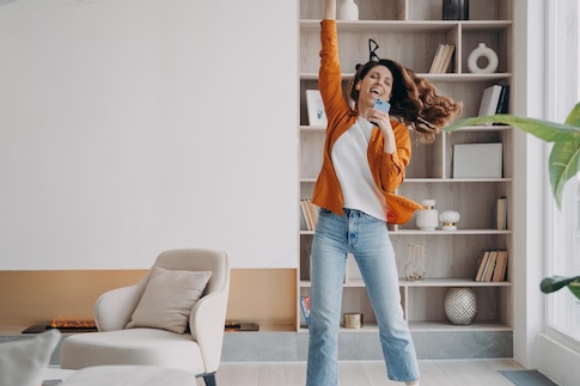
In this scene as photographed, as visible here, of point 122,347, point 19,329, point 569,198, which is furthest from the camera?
point 19,329

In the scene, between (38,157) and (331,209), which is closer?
(331,209)

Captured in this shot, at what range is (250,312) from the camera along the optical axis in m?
5.70

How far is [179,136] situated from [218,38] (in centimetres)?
64

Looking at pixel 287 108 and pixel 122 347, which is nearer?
pixel 122 347

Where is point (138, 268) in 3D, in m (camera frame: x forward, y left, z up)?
(5.13, 0.93, -0.46)

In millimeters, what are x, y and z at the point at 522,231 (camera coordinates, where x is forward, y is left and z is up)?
(5078, -1431, -236)

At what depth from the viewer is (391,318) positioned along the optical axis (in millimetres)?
3676

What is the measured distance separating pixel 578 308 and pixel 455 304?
3.41 feet

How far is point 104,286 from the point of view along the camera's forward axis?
18.7ft

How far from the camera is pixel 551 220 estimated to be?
192 inches

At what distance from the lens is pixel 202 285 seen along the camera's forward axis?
4.22 metres

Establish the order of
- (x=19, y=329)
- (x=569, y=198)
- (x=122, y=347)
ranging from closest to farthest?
(x=122, y=347) → (x=569, y=198) → (x=19, y=329)

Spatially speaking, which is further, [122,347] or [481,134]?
[481,134]

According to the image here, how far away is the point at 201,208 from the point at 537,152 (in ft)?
6.79

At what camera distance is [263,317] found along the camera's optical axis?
224 inches

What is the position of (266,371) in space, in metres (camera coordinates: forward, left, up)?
(4.97, 0.14, -1.07)

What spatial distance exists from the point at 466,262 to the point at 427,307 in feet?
1.34

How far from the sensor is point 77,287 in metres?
5.68

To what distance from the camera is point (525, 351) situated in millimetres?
4984

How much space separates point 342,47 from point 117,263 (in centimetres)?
203

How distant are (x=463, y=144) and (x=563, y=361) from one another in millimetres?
1701

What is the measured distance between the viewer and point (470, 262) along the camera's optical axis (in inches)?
221
